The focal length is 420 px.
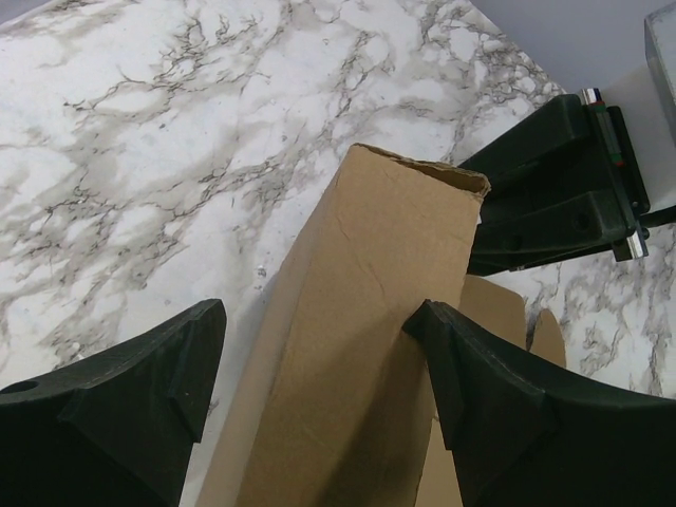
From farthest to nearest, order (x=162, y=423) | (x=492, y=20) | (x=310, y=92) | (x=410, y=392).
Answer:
(x=492, y=20) → (x=310, y=92) → (x=410, y=392) → (x=162, y=423)

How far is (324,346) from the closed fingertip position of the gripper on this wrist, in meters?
0.014

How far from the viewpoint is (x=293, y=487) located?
12.6 cm

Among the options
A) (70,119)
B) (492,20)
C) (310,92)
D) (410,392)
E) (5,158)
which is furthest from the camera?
(492,20)

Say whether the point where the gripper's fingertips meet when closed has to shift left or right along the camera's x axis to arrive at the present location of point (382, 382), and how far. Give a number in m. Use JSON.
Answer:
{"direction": "right", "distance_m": 0.021}

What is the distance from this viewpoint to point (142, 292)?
1.001 feet

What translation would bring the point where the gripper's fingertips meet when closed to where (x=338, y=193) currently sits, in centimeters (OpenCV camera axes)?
(0.6, -4.3, 0.4)

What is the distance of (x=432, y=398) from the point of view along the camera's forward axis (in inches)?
5.84

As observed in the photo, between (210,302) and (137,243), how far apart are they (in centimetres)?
20.8

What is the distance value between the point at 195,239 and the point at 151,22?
0.216 meters

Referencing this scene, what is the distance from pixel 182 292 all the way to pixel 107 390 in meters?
0.251

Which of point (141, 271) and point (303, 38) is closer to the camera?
point (141, 271)

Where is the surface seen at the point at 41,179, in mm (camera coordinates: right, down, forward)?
(-225, -60, 307)

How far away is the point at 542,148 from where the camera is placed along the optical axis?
0.614 ft

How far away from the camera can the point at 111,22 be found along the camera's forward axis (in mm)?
364

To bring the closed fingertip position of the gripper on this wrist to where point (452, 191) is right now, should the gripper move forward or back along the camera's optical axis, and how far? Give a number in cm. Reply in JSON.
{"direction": "forward", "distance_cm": 2.3}

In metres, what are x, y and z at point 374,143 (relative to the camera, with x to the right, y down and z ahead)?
(0.033, -0.116, 0.414)

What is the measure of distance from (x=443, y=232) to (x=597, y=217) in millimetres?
65

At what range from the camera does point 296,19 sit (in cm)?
43.2

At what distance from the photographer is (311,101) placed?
0.406 metres

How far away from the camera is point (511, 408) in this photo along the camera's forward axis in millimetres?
75

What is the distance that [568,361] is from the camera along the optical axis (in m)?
0.409

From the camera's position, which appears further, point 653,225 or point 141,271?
point 141,271

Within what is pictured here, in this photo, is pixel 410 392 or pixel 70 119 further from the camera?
pixel 70 119

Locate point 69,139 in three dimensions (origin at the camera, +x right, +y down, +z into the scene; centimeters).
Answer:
(-21.4, -9.3, 32.2)

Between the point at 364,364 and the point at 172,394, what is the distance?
2.52 inches

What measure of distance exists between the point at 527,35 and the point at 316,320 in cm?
56.5
